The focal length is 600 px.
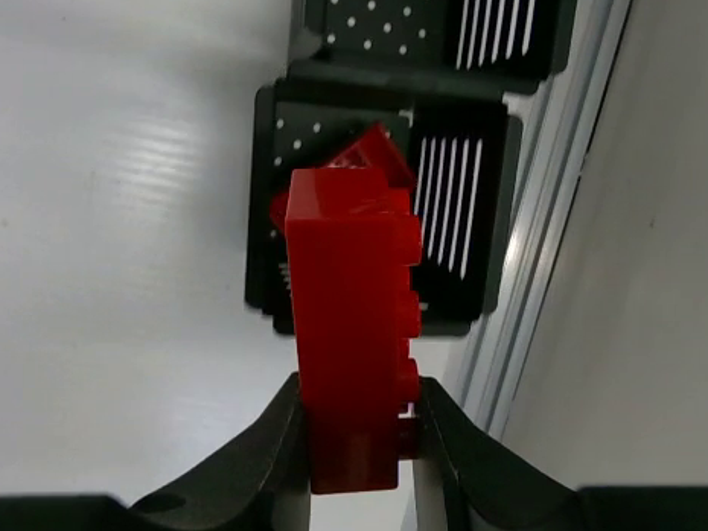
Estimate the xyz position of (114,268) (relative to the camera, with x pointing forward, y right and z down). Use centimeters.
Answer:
(28.2, -11.1, 0.2)

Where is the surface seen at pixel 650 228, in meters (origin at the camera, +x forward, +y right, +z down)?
(0.305, 0.154, -0.019)

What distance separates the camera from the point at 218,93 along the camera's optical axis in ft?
0.904

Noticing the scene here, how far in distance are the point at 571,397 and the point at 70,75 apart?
0.993 feet

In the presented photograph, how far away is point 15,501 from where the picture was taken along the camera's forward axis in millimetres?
34

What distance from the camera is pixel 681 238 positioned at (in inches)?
11.18

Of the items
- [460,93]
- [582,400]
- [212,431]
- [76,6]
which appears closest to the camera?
[460,93]

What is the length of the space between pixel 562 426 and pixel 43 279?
28.5cm

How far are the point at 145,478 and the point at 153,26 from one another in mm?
218

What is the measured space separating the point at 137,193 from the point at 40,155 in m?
0.042

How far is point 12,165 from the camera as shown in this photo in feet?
0.867

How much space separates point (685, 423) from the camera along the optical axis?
260 millimetres

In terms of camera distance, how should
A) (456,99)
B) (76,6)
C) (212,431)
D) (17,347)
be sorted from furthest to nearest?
(212,431) > (17,347) > (76,6) > (456,99)

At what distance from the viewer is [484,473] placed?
81 millimetres

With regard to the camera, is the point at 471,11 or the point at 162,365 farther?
the point at 162,365

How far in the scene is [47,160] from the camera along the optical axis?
267 millimetres

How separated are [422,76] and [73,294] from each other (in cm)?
19.1

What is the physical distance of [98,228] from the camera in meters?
0.277

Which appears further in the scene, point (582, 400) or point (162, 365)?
point (582, 400)

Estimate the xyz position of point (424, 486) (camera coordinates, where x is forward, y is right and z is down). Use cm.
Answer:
(10.5, 1.3, 4.0)

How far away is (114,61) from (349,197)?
19.5cm

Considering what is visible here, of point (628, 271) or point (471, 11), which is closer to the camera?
point (471, 11)

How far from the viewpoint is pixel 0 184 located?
0.265 m
